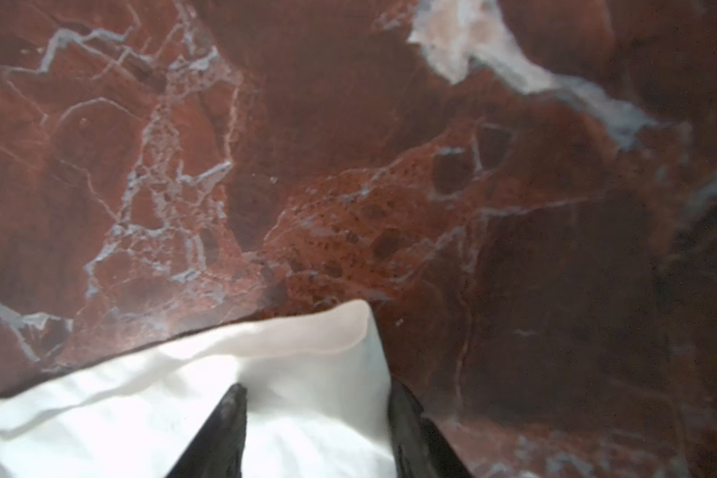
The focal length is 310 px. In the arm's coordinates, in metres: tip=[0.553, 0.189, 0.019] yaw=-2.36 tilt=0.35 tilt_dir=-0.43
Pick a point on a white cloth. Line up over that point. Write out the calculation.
White cloth: at (99, 430)
Spot straight below the gripper: (310, 396)
Gap right in the image ≈ -0.075 m
Gap up in the image ≈ -0.019 m
Image right, in the arm's axes = (cos(yaw), sin(yaw)) = (cos(-2.36), sin(-2.36)) = (-0.710, -0.704)
Image up, in the arm's axes = (-sin(yaw), cos(yaw)) = (0.704, -0.710)
Move = gap right × image right + gap up × image up = -0.075 × (-0.710, -0.704) + (-0.019) × (0.704, -0.710) = (0.040, 0.066) m
New position = tip + move = (0.553, 0.189) + (0.040, 0.066) = (0.593, 0.255) m
Distance to move = √(0.040² + 0.066²) = 0.077 m
Lined up before moving (within 0.02 m)? 0.077 ≥ 0.02, so no
